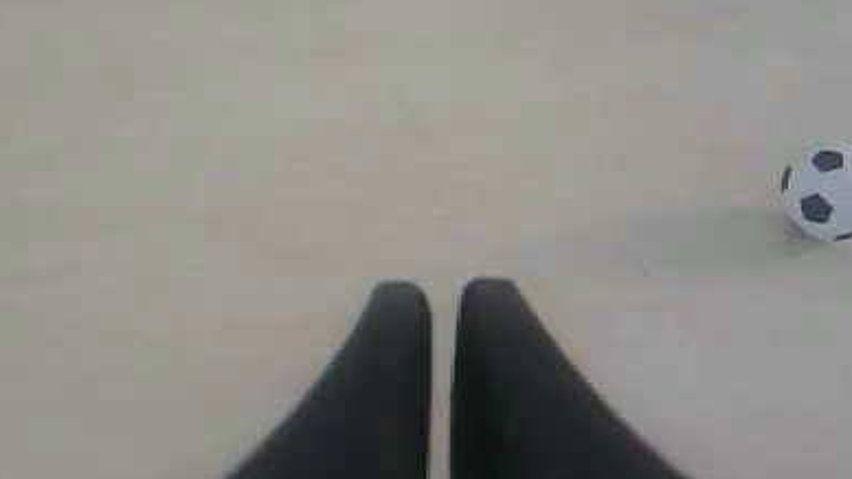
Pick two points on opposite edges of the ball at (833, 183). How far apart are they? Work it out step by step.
Physical span: about 3.3 cm
Edges: (833, 146), (833, 240)
Apparent span = 240 - 146 = 94 px
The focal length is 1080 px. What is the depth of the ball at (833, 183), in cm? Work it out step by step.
Distance = focal length * physical span / apparent span = 1080 * 3.3 / 94 = 37.9 cm
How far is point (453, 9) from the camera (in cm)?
54.4
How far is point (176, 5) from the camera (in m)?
0.553
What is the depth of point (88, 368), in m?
0.351
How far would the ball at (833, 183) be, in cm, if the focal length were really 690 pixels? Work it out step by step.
Distance = focal length * physical span / apparent span = 690 * 3.3 / 94 = 24.2 cm
